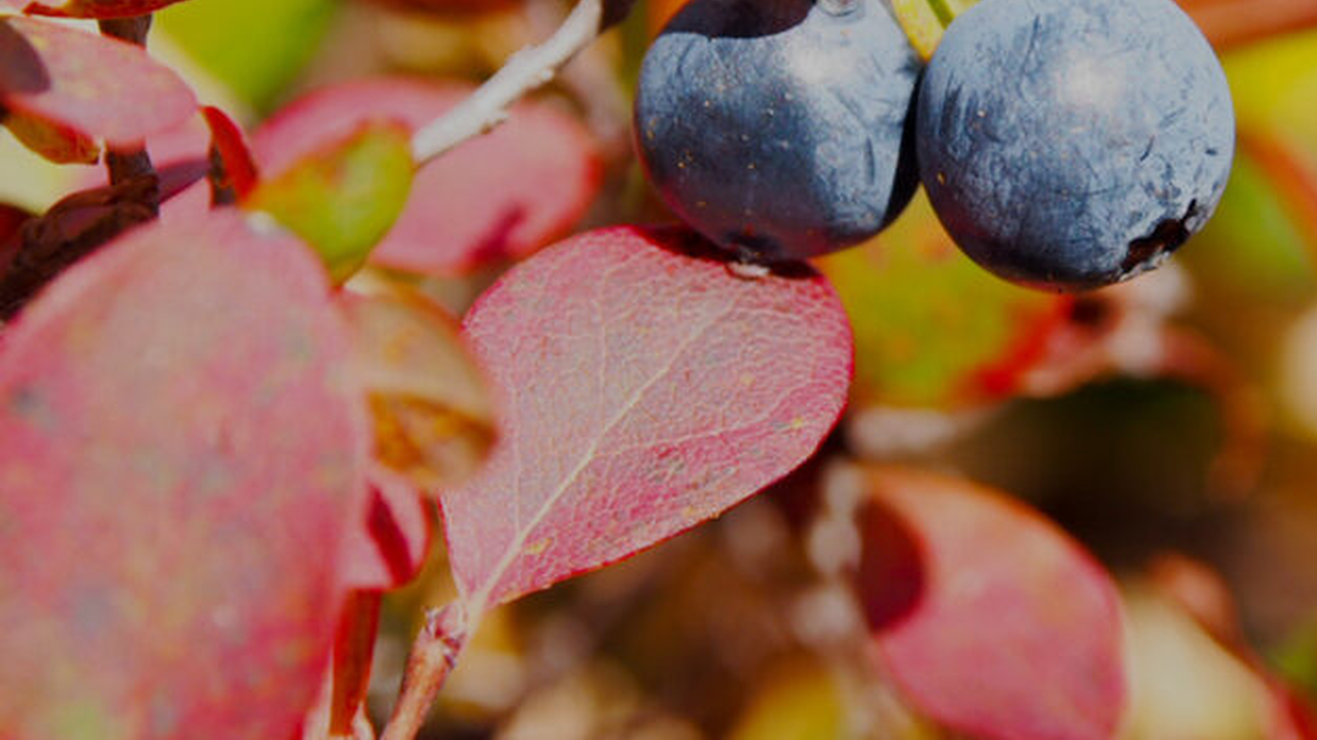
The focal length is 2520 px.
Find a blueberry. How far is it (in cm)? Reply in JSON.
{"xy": [1074, 129], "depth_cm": 7.1}
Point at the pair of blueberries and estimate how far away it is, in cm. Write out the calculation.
Location: (973, 122)
Opposite edges: (637, 106), (1234, 139)
Size in the image = √((1234 - 637)² + (139 - 106)²) = 598 px
Physical size ≈ 1.7 cm
Depth = focal length × physical size / size in the image = 2520 × 1.7 / 598 = 7.2 cm
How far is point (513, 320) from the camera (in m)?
0.077
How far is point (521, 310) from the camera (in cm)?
7.7
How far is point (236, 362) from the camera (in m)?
0.061
